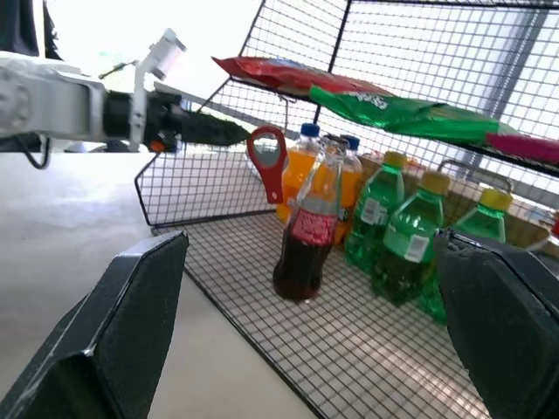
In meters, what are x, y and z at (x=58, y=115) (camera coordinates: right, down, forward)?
(-0.189, -0.081, 0.293)

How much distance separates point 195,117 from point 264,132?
2.98 inches

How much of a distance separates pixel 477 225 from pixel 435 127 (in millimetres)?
168

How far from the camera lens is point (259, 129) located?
0.38 metres

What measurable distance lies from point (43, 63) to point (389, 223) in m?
0.37

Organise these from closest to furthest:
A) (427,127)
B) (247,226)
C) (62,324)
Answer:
(62,324)
(427,127)
(247,226)

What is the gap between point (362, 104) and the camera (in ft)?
0.91

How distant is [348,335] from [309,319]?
0.135 ft

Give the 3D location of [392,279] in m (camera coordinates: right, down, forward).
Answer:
(0.131, 0.080, 0.391)

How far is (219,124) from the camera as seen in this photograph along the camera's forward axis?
14.73 inches

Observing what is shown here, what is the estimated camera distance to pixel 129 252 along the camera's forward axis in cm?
7.9

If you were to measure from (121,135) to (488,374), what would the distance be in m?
0.35

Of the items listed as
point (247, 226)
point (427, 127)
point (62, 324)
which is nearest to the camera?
point (62, 324)

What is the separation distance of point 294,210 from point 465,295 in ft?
0.90

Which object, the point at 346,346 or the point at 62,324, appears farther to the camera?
the point at 346,346

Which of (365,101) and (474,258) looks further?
(365,101)

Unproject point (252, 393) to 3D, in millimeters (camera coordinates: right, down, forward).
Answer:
(-19, 140, 260)

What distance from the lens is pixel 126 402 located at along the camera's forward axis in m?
0.06

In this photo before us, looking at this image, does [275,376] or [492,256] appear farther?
[275,376]

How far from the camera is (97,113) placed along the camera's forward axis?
1.035 ft

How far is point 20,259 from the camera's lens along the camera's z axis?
0.34 m

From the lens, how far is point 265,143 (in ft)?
1.31

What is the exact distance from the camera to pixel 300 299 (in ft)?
1.20
